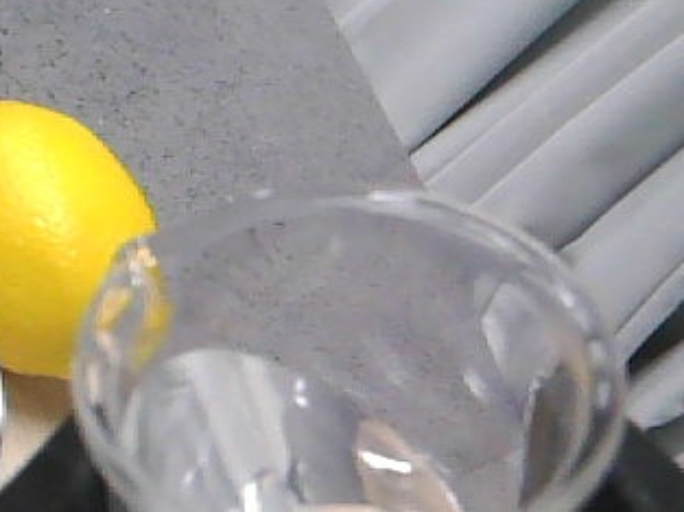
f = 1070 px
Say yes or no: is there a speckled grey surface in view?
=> Yes, there is.
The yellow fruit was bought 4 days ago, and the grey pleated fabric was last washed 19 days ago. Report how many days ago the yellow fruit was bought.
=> The yellow fruit was bought 4 days ago.
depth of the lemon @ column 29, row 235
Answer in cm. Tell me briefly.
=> 28.7cm, roughly.
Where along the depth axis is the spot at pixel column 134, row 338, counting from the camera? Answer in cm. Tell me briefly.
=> 11.5cm.
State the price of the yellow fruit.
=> Can't tell from the photo.
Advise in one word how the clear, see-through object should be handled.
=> Gently
